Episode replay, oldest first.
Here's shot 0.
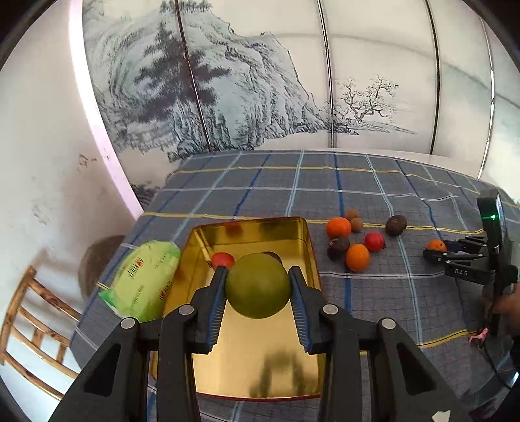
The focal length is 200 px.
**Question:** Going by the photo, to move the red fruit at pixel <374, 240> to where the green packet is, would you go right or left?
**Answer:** left

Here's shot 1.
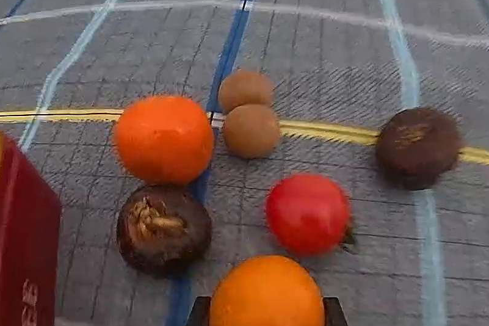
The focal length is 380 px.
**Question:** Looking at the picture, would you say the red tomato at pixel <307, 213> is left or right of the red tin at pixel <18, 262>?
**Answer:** right

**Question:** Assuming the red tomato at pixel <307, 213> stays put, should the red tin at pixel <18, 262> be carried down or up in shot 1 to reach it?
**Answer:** up

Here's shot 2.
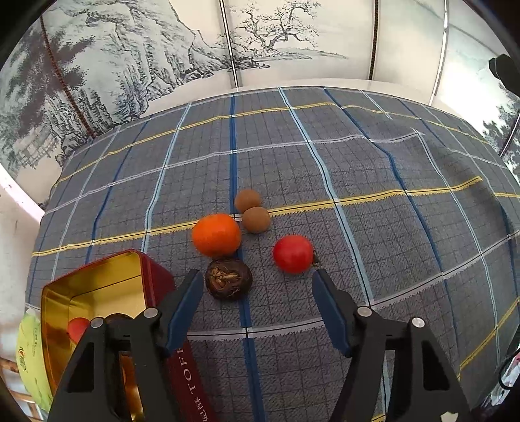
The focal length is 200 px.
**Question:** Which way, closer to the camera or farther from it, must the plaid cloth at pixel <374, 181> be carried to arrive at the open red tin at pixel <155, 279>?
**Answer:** closer

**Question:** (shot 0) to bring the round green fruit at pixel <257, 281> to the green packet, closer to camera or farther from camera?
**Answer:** farther

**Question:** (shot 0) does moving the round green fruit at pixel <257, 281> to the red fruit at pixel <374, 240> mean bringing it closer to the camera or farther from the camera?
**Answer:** farther

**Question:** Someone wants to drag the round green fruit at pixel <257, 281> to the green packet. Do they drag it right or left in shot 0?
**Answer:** left

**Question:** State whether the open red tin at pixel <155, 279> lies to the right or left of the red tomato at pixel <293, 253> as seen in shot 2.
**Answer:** left

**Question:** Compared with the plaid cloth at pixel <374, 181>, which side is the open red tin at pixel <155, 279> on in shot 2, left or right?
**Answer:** left

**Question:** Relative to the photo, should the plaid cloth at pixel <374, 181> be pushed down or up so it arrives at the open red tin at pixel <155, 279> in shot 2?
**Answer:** down

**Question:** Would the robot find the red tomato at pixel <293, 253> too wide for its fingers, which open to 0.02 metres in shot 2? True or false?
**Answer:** True.

